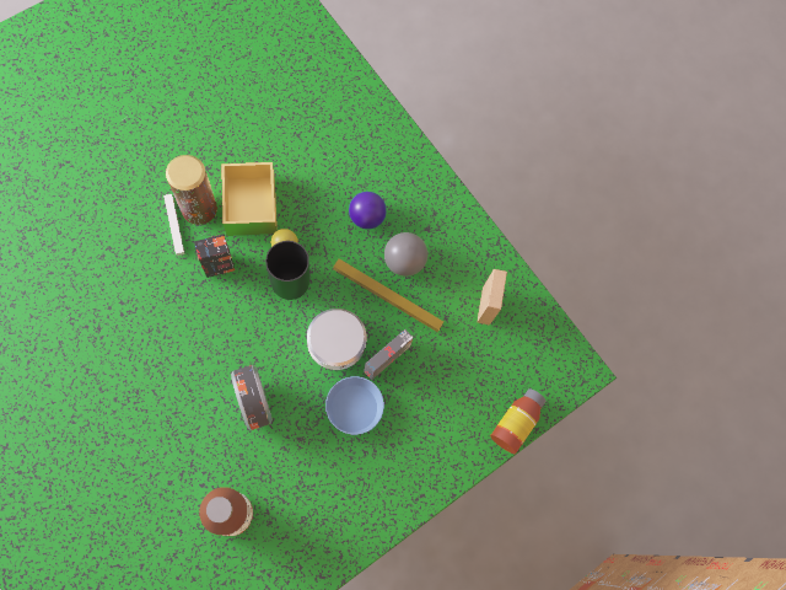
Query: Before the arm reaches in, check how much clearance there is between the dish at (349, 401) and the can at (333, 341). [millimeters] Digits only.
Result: 18
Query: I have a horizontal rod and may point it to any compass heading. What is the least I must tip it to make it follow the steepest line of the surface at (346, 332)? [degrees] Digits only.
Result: 0
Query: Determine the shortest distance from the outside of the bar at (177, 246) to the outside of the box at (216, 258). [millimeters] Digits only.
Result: 29
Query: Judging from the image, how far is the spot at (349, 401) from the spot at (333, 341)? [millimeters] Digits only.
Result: 90
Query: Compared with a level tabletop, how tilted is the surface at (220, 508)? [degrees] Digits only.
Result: 0
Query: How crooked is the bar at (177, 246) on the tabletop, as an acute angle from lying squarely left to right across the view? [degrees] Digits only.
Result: 75
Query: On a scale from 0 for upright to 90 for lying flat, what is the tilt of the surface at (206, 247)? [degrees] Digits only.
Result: 90
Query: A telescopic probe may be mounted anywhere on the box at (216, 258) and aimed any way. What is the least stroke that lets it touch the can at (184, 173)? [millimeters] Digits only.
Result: 55
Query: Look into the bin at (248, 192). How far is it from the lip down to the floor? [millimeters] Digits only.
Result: 45
